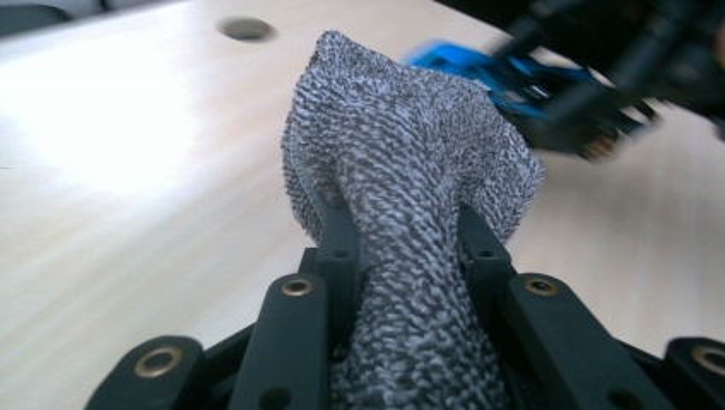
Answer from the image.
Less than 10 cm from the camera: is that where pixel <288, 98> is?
No.
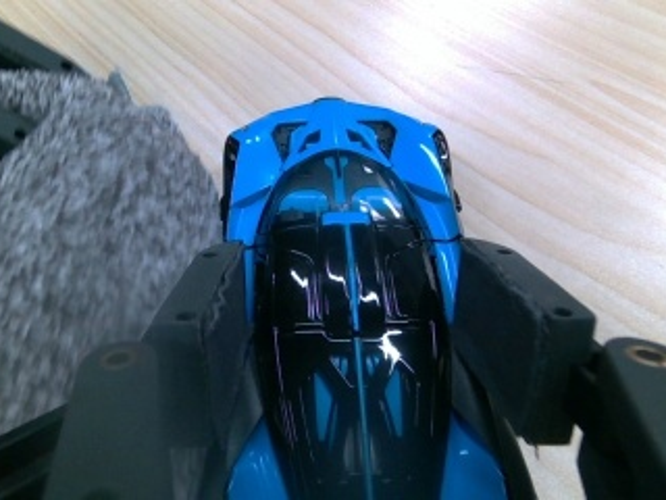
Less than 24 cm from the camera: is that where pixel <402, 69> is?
Yes.
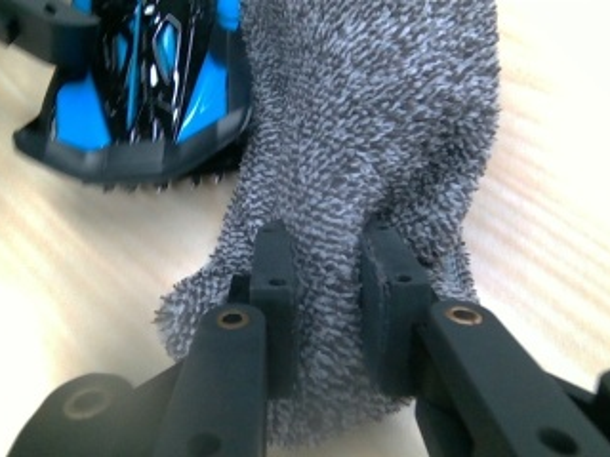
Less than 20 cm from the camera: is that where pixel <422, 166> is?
Yes.
